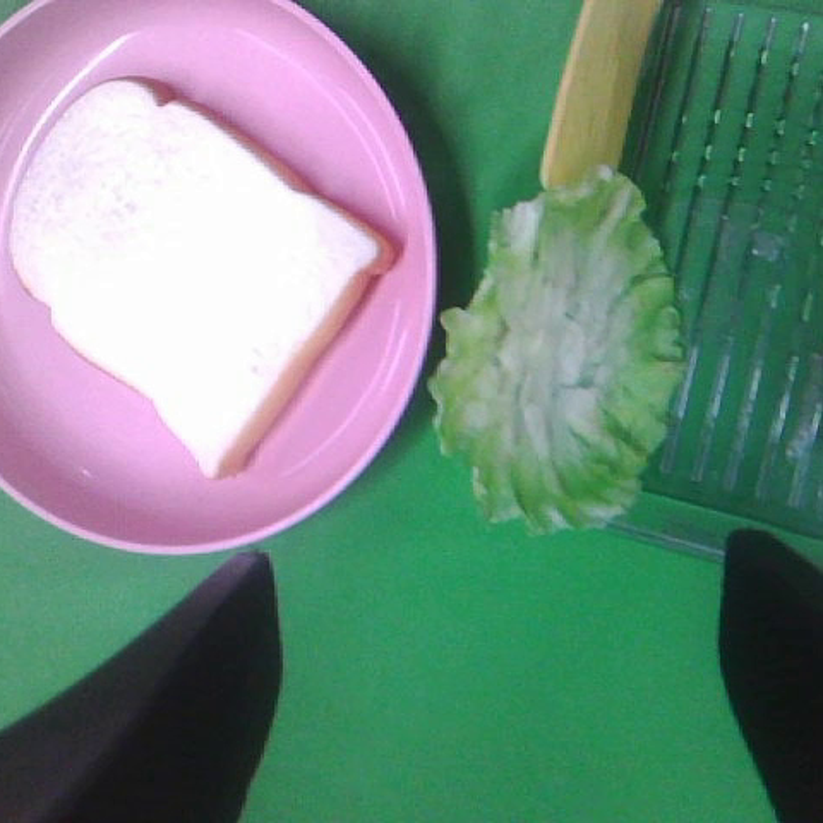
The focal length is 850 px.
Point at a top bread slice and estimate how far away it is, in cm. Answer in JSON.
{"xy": [184, 261], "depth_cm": 31.6}
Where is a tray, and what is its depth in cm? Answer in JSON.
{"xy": [767, 112], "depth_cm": 30.0}
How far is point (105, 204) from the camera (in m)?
0.322
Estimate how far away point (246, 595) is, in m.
0.104
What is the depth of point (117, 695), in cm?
8.1
